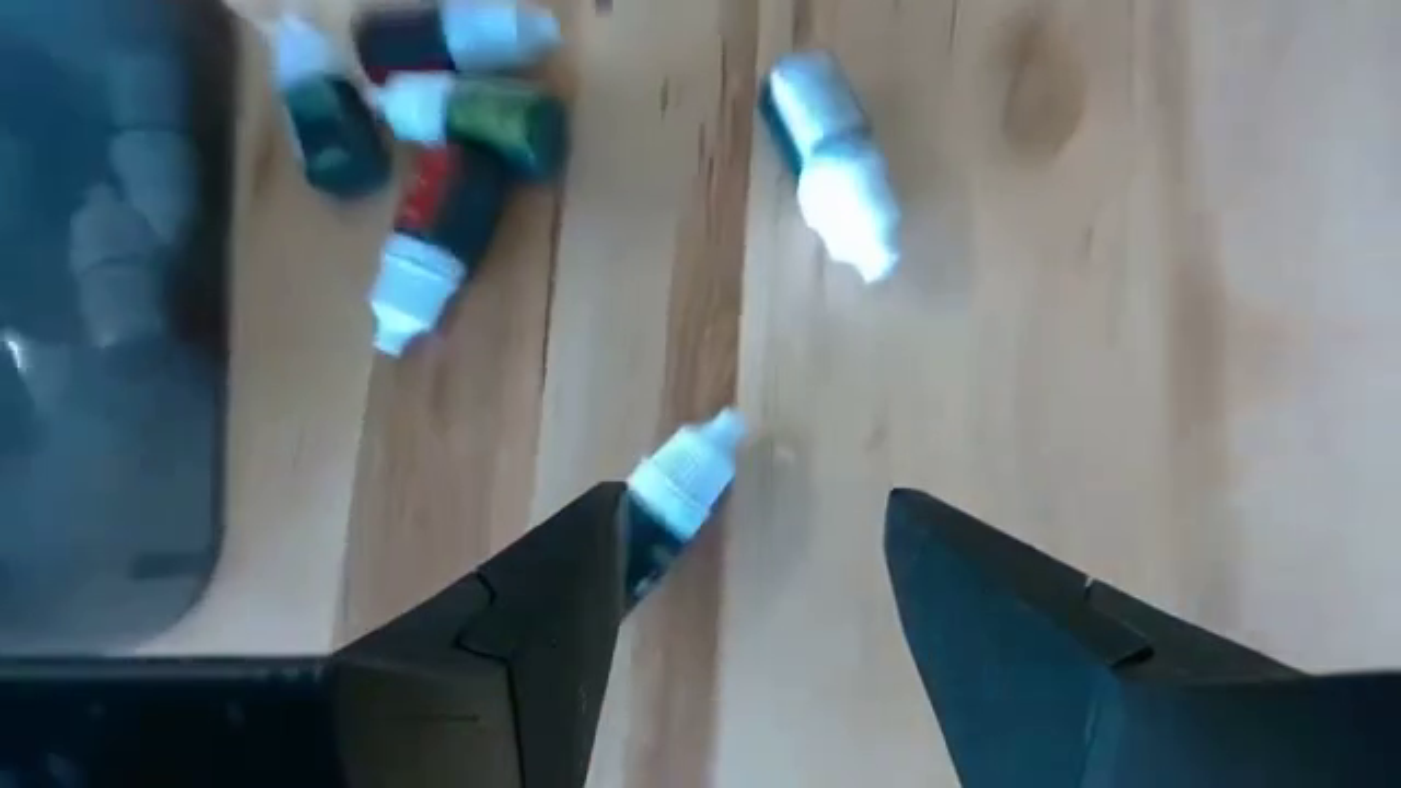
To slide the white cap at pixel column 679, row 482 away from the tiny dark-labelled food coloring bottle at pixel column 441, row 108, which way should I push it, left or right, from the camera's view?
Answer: Right
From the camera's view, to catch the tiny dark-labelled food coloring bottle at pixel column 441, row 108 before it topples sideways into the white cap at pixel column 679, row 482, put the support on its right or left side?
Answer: Right
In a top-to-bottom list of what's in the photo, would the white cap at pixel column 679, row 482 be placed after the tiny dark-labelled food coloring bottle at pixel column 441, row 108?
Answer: Yes
